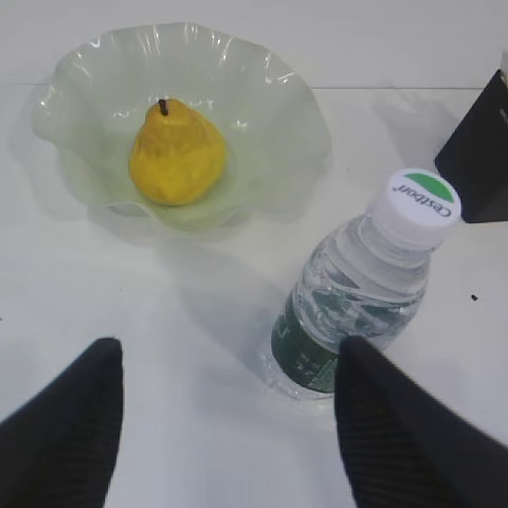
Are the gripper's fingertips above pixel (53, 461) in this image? Yes.
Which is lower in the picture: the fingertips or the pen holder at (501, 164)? In the picture, the fingertips appear lower than the pen holder at (501, 164).
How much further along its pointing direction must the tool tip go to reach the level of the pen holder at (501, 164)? 29.3 cm in the pointing direction.
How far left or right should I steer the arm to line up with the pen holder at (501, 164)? 20.7 cm to the right or so.
